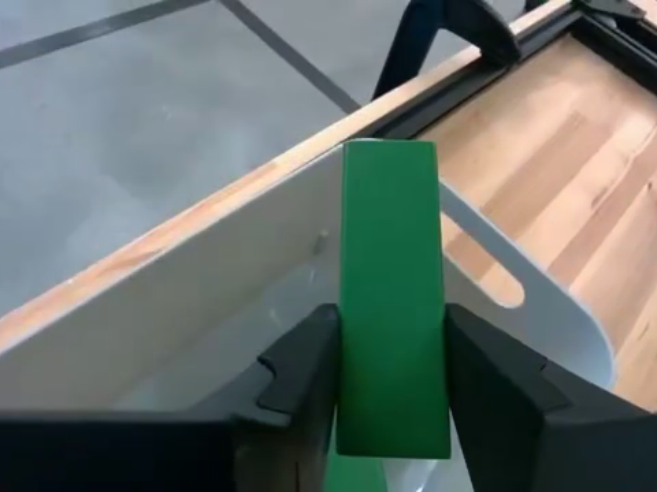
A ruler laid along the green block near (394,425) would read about 7.1 cm.
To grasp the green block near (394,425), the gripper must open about 2.3 cm.
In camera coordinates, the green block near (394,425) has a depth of 9.0 cm.
